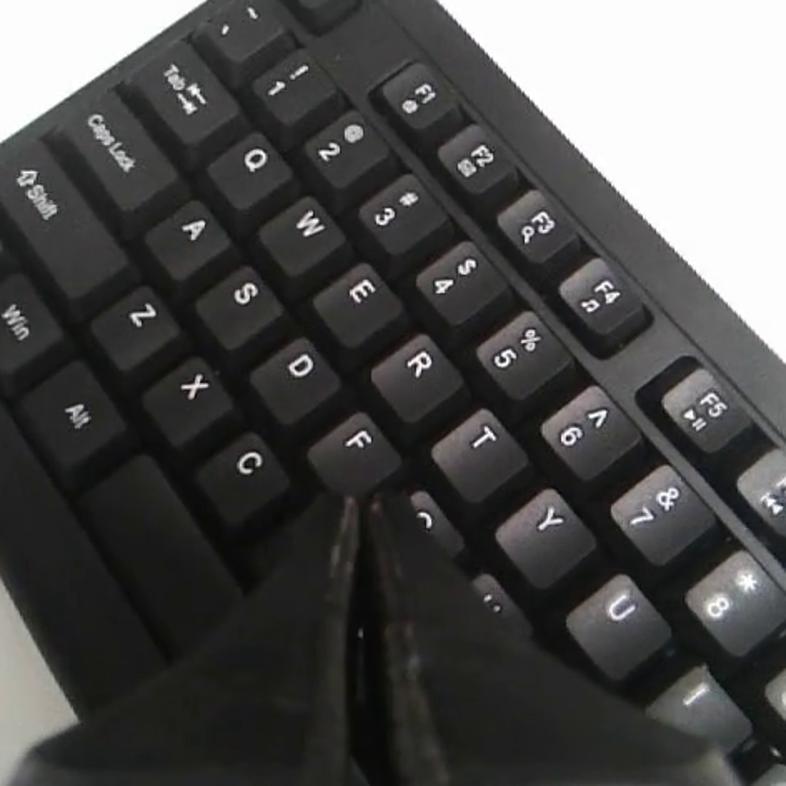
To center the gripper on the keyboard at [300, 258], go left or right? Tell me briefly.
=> Left, that's it.
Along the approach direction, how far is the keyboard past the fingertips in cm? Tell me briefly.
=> The keyboard: 6.4 centimetres.
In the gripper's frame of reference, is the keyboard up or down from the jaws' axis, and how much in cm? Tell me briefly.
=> I'd say 3.6 centimetres up.
